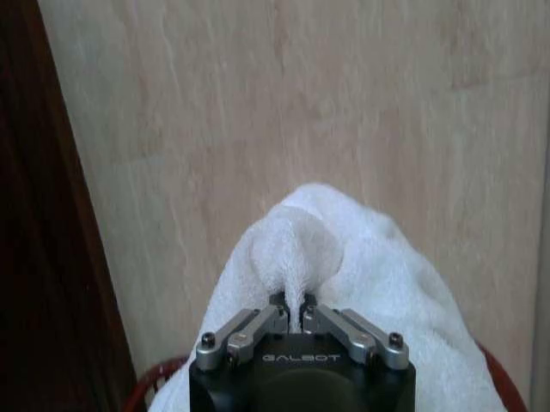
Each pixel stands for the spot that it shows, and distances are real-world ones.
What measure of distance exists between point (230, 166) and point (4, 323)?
550mm

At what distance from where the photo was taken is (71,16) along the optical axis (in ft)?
0.96

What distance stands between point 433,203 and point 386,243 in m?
0.10

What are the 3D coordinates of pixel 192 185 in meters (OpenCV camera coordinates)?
(-0.098, -0.022, 0.318)

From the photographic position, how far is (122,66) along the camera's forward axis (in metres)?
0.30

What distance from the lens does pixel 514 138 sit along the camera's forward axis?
270 mm

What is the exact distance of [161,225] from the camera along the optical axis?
33.3 centimetres

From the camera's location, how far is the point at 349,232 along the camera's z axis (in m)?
0.24

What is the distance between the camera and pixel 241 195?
313 millimetres

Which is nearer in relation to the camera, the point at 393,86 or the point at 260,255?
the point at 260,255

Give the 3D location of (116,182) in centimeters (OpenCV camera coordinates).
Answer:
(-19.2, -2.6, 32.8)

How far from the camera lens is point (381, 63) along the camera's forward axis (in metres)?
0.27

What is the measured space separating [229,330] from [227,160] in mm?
188

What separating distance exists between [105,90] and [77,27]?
0.05 meters

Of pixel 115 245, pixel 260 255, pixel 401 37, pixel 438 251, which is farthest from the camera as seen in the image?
pixel 115 245

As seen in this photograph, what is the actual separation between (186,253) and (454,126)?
30.9cm

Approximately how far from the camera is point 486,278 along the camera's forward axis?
30.0 centimetres

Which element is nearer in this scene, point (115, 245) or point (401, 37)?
point (401, 37)

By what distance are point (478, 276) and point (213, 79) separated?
0.33m

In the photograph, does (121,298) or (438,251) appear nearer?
(438,251)

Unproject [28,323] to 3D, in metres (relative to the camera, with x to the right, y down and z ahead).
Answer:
(-0.452, 0.151, 0.498)

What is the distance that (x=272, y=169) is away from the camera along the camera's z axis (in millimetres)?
304

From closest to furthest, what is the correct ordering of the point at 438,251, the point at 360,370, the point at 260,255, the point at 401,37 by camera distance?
the point at 360,370
the point at 260,255
the point at 401,37
the point at 438,251
